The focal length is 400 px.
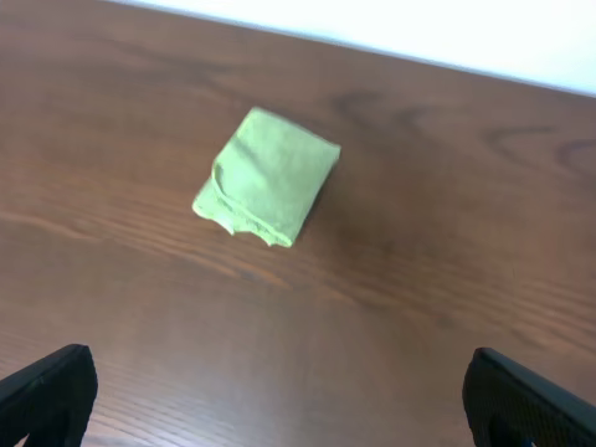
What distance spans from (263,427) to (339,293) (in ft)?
0.511

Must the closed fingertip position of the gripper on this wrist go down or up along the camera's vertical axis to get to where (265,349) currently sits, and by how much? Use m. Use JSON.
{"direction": "down", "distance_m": 0.098}

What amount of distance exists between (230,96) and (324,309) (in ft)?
0.976

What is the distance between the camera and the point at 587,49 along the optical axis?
52.2cm

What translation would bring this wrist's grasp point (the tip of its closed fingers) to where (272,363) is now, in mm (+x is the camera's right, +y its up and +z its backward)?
(-21, -111, -321)

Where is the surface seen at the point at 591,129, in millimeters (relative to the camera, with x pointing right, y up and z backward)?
(380, 122, -539)

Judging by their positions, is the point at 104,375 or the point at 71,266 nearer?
the point at 104,375

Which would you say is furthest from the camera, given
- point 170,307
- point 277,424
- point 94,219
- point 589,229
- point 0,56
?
point 0,56

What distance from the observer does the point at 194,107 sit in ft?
1.687

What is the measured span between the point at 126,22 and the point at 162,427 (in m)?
0.526

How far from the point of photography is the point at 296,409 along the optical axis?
15.83 inches

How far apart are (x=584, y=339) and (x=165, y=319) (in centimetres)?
44.9

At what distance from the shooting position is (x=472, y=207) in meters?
0.490

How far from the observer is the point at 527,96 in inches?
21.70

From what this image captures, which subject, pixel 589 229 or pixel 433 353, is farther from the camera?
pixel 589 229

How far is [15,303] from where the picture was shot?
418 mm

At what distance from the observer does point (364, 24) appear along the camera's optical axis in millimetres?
546

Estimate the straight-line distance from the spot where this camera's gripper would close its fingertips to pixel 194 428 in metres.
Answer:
0.352

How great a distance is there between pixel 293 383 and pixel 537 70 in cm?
51.3

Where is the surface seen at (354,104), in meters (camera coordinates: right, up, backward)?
(0.073, 0.154, -0.529)

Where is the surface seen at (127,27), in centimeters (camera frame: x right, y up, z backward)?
(-24.1, 27.6, -55.4)

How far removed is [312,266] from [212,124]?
21.9 cm

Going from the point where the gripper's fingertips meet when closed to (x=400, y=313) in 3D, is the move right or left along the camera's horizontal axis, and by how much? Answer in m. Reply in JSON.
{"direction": "right", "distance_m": 0.116}

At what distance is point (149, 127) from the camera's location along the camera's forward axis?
501 millimetres

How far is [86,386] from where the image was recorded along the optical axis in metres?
0.091

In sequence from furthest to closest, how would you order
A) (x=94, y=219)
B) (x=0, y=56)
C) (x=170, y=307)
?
(x=0, y=56) > (x=94, y=219) > (x=170, y=307)
